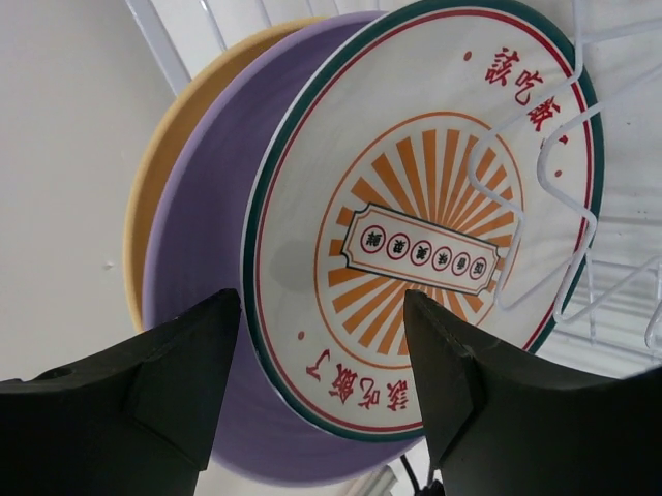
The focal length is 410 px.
**Question:** Let me know the depth of the surface at [582, 226]. [mm] A rough figure will do.
**Answer:** 201mm

**Question:** How long would a straight line from the surface at [316, 344] to the surface at [103, 265] be in mm? A rough figure will do.
**Answer:** 388mm

**Question:** Depth estimate for the surface at [585, 193], please. [mm] A rough figure will do.
**Answer:** 194mm

**Question:** Estimate the true distance between the surface at [422, 26] and the surface at [110, 242]. [mm] A rough figure will do.
**Answer:** 433mm

**Question:** is the camera less than 720mm away from the surface at [110, 242]
Write 1 for yes and 0 for no.
**Answer:** 1

**Question:** How big is the depth gap between the surface at [628, 355] and the surface at [422, 26] in mm? A rough figure will do.
**Answer:** 128mm

**Question:** The surface at [103, 265] and the surface at [316, 344]: which is further from the camera?
**Answer:** the surface at [103, 265]

**Question:** need distance the surface at [582, 226] to the surface at [585, 193]
[mm] A rough figure will do.
**Answer:** 17mm

